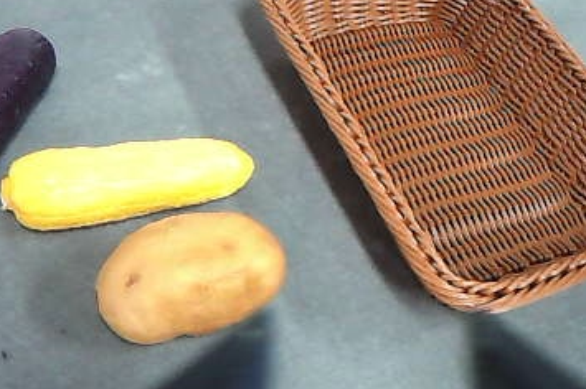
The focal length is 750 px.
> For the potato, the stationary target, which direction must the basket seen at (476, 124) be moved horizontally in the image?
left
> Look at the potato. Is the basket seen at (476, 124) farther from the camera than that, or closer?
farther
> Someone wants to drag the basket seen at (476, 124) to the corn. Do they drag it right or left in the picture?
left
